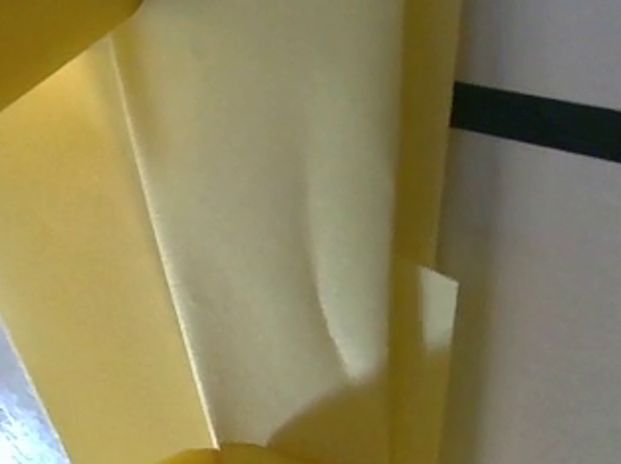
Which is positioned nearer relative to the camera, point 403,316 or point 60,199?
point 403,316

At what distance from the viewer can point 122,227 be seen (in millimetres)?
100

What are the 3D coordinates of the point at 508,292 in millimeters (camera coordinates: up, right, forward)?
(-5, 17, 72)

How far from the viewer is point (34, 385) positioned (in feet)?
0.41

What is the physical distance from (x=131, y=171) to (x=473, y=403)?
48 mm

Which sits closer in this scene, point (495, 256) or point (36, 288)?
point (495, 256)

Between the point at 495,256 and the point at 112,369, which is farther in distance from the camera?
the point at 112,369

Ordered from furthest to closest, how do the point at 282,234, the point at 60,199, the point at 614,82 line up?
the point at 60,199
the point at 282,234
the point at 614,82

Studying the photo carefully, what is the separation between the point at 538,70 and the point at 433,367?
2.9 cm

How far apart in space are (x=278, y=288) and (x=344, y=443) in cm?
1.7

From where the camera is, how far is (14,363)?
5.09 inches

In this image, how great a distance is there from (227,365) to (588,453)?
0.04m

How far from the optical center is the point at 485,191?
0.233 feet

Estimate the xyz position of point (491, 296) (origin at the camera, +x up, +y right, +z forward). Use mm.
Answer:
(-6, 16, 73)

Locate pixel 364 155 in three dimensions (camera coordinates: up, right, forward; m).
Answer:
(0.007, 0.005, 0.074)

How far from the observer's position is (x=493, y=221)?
0.233 ft

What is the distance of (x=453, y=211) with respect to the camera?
73mm

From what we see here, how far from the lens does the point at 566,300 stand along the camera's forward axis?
0.226 feet

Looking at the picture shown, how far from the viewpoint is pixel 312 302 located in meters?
0.08

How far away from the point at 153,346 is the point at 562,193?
5.7cm

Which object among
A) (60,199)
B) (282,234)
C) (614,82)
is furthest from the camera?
(60,199)

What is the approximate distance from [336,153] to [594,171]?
0.075ft

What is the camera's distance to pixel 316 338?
83 millimetres
